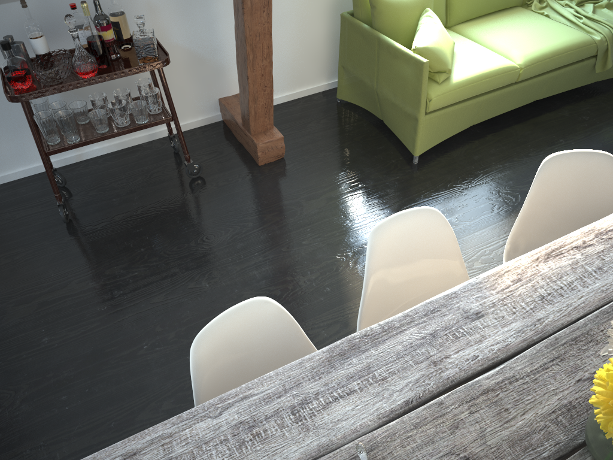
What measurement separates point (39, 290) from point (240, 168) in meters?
1.26

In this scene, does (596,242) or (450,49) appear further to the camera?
(450,49)

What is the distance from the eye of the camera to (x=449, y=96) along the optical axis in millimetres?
2913

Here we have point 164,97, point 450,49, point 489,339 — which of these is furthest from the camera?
point 164,97

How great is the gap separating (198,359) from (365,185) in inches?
74.6

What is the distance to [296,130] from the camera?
3.42 m

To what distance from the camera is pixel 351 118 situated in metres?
3.51

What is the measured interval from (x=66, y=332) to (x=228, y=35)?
77.3 inches

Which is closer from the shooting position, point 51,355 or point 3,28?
point 51,355

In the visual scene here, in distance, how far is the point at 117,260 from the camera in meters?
2.60

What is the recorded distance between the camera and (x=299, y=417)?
3.66 feet

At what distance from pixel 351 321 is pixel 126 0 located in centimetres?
208

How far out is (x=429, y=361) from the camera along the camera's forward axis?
1.20 meters

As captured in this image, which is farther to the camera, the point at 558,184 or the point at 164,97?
the point at 164,97

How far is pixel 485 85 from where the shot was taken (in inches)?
118

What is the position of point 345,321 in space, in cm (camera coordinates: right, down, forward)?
(17, 39, 227)

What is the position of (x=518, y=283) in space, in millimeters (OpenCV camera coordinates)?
(545, 138, 1365)

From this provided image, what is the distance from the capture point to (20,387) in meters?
2.10

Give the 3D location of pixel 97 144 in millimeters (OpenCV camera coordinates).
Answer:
(-1282, -527, 3254)

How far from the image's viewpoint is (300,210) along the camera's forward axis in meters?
2.83

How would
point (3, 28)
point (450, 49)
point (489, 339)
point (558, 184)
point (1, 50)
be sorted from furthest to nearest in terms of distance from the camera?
point (450, 49) → point (3, 28) → point (1, 50) → point (558, 184) → point (489, 339)

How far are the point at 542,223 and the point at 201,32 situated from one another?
2.25 meters

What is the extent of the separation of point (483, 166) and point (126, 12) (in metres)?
2.17
